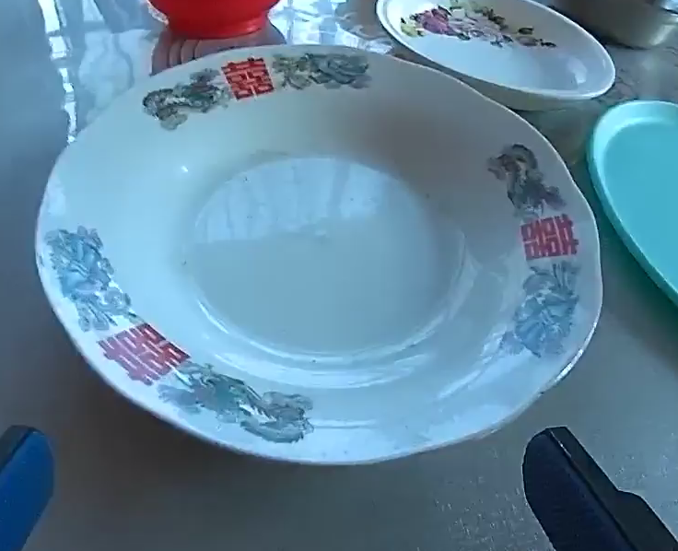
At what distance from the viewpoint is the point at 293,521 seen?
6.11 inches

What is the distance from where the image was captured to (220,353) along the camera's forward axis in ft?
0.57

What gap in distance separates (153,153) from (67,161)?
38mm

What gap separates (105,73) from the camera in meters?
0.30

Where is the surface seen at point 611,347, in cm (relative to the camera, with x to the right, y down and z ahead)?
(11.0, 2.9, 20.8)

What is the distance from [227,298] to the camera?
19.5 cm

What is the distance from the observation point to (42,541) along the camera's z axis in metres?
0.14

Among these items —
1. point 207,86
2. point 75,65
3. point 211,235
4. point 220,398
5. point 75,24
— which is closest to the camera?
point 220,398

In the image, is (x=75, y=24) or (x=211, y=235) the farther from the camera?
(x=75, y=24)

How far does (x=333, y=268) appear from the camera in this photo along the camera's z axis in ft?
0.68

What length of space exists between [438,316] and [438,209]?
5.5 cm

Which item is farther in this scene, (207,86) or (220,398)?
(207,86)

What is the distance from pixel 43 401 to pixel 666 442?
22.5 centimetres

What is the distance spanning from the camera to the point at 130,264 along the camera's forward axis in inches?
7.16

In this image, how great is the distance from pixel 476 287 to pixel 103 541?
0.491ft

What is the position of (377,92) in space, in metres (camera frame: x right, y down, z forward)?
(0.019, -0.084, 0.251)

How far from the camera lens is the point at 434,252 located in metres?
0.22

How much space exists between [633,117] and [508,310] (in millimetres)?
205

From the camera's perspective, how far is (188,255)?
0.668 feet

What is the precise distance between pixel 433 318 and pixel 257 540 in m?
0.10

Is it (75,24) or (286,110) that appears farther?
(75,24)

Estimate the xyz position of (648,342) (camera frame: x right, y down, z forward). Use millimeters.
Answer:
(130, 28, 211)

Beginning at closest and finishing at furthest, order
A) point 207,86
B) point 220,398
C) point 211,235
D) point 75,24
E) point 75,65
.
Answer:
1. point 220,398
2. point 211,235
3. point 207,86
4. point 75,65
5. point 75,24
